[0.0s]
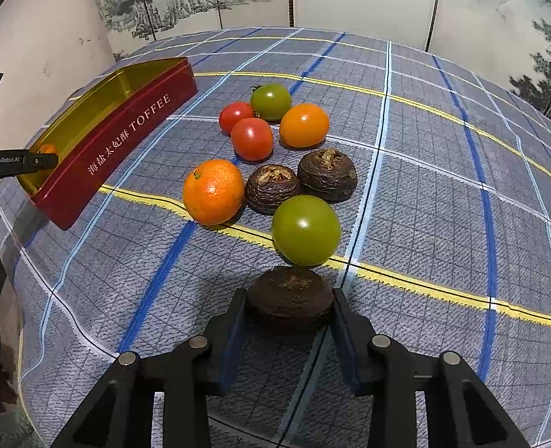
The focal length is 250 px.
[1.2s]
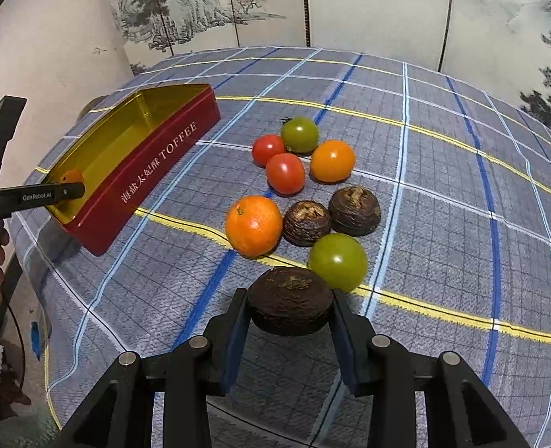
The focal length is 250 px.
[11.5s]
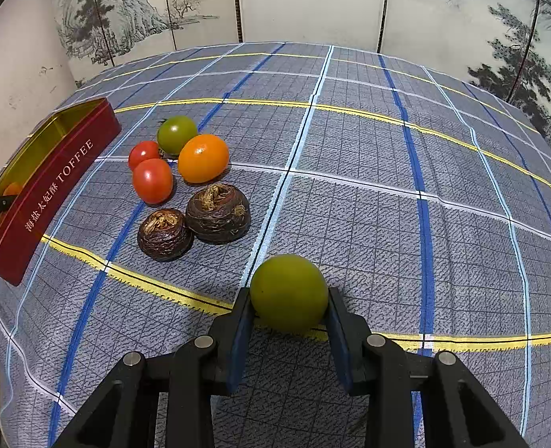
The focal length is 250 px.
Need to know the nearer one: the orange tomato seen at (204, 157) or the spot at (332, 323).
The spot at (332, 323).
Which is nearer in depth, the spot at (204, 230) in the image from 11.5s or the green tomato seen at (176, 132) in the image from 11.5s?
The spot at (204, 230) in the image from 11.5s.
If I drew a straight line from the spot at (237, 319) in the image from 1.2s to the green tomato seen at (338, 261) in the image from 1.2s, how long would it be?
7 cm.
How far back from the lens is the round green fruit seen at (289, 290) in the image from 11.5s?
10 cm.
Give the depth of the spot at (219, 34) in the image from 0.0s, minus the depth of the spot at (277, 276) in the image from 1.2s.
35 cm.
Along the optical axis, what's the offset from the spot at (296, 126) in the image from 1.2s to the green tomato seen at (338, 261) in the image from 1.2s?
-8 cm.
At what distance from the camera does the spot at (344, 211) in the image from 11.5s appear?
16 cm.
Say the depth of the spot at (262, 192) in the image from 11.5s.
17 cm.
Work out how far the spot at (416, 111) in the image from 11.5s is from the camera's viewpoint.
24 cm.
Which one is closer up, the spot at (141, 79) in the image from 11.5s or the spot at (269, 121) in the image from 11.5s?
The spot at (269, 121) in the image from 11.5s.
